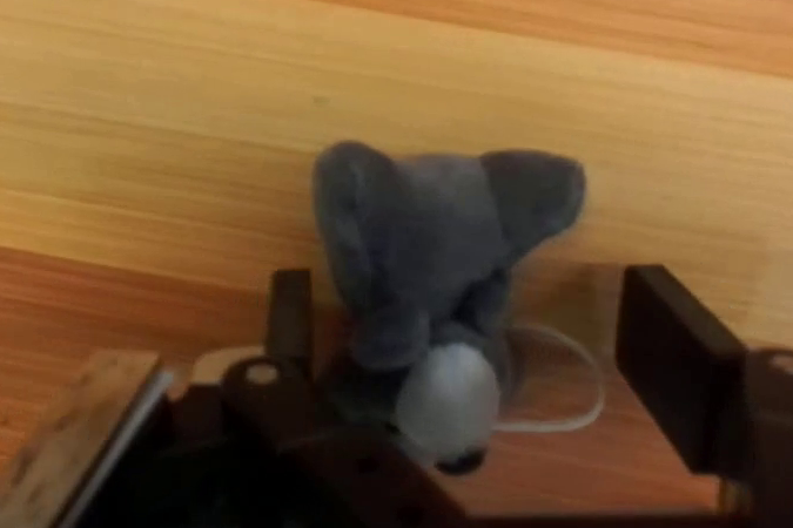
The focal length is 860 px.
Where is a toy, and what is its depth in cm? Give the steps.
Position in the image: (435, 220)
Edge pixels: (435, 462), (450, 155)
Size in the image = √((450 − 435)² + (462 − 155)²) = 307 px
True size ≈ 5.7 cm
Depth = focal length × true size ÷ size in the image = 860 × 5.7 ÷ 307 = 16.0 cm
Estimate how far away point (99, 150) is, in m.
0.181
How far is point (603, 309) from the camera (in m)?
0.178
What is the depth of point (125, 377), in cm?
11.8
